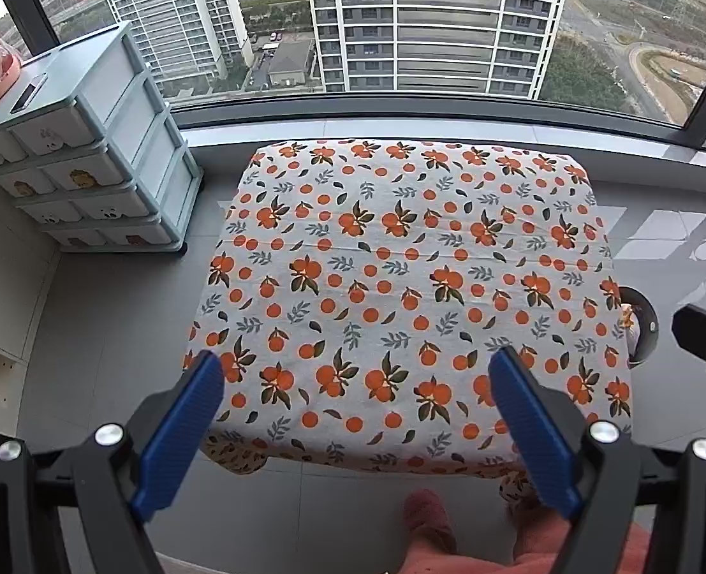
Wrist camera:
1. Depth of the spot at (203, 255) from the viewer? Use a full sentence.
The range from the camera to the spot at (203, 255) is 134.5 centimeters.
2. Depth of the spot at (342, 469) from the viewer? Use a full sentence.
The range from the camera to the spot at (342, 469) is 102.1 centimeters.
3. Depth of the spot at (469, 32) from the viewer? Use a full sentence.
The range from the camera to the spot at (469, 32) is 110.6 centimeters.
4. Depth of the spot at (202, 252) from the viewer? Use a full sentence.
The range from the camera to the spot at (202, 252) is 135.1 centimeters.
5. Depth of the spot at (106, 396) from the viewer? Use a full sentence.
The range from the camera to the spot at (106, 396) is 113.3 centimeters.
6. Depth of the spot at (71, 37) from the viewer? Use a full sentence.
The range from the camera to the spot at (71, 37) is 104.5 centimeters.
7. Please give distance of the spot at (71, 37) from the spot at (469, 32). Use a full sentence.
A straight line from the spot at (71, 37) to the spot at (469, 32) would be 158.3 centimeters long.
